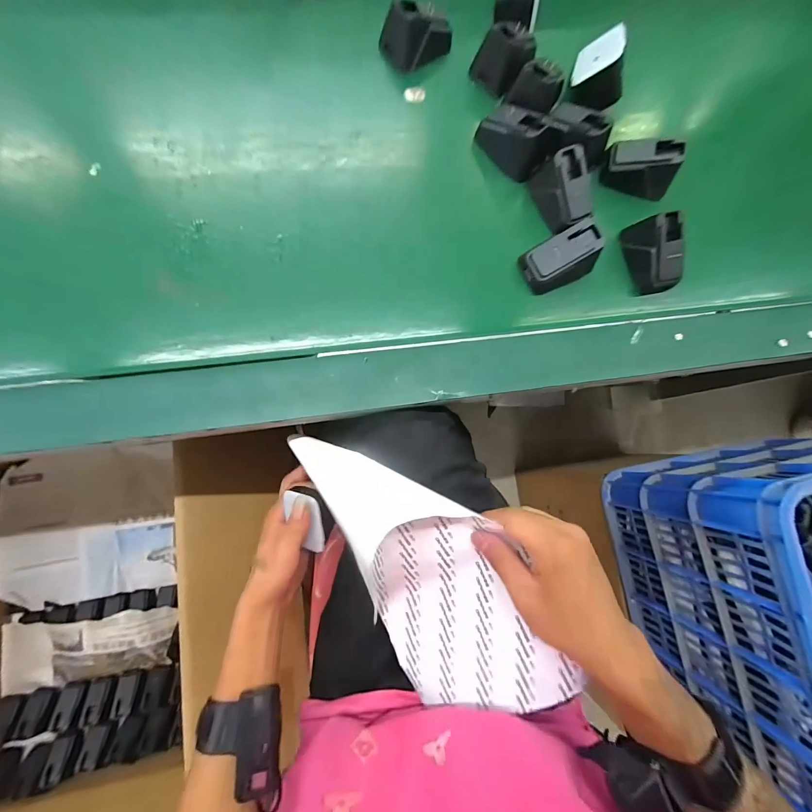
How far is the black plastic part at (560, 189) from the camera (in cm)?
34.2
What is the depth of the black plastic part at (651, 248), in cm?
33.6
